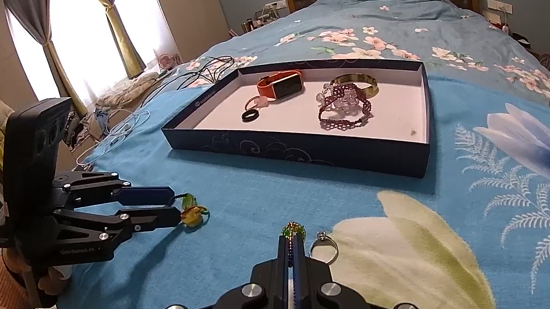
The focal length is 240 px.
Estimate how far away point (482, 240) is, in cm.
11.7
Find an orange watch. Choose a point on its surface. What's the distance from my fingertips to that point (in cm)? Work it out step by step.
Where the fingertips would meet: at (289, 250), depth ≈ 12.9 cm
Orange watch: at (283, 84), depth ≈ 30.5 cm
Forward = object depth − fingertip depth = 30.5 − 12.9 = 17.6 cm
Right of the fingertips ≈ -0.7 cm
Down from the fingertips ≈ -16.7 cm
Distance = √(forward² + right² + down²) = √(17.6² + (-0.7)² + (-16.7)²) = 24.3 cm
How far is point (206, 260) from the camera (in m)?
0.16
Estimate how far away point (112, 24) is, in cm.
159.0
